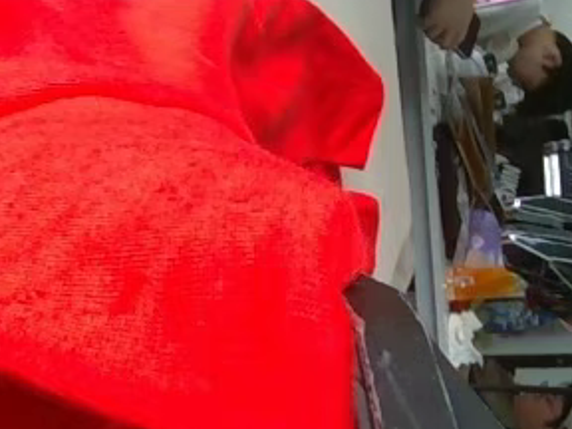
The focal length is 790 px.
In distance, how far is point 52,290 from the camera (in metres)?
0.062

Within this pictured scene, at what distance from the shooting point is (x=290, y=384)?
64 mm

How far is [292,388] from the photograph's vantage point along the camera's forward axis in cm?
6.4

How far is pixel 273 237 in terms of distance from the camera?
0.074m

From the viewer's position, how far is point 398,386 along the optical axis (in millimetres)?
67

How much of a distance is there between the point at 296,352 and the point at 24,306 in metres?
0.023

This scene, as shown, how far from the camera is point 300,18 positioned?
0.322 m

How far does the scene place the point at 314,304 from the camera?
70 millimetres

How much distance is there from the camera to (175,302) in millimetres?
65

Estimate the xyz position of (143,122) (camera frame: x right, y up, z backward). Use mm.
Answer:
(-17, 11, -93)

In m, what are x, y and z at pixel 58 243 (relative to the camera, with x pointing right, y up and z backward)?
(-0.020, -0.002, -0.066)

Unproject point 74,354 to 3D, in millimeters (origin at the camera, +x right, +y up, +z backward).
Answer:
(-16, -11, -59)

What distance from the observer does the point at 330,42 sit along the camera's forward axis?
34.1cm
